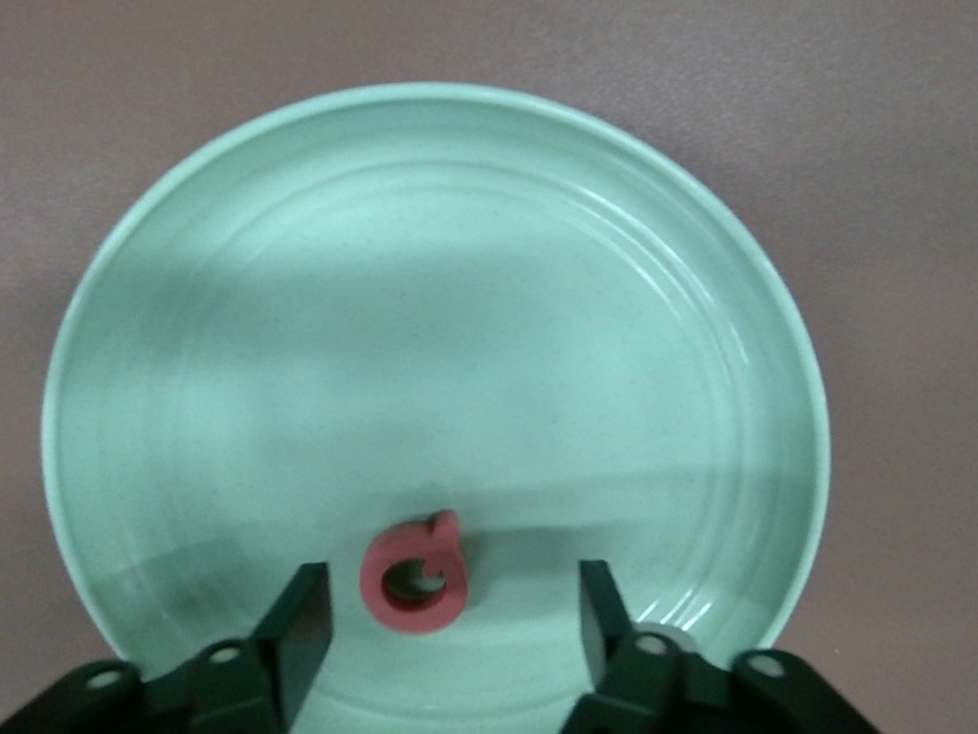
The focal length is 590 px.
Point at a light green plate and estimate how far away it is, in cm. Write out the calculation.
Location: (459, 201)
Opposite edges: (45, 408), (825, 408)
Apparent size = 825 - 45 = 780 px
True size: about 18.9 cm
Depth = focal length * true size / apparent size = 590 * 18.9 / 780 = 14.3 cm
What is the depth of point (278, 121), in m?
0.125
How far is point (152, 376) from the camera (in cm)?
15.9
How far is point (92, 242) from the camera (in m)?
0.161
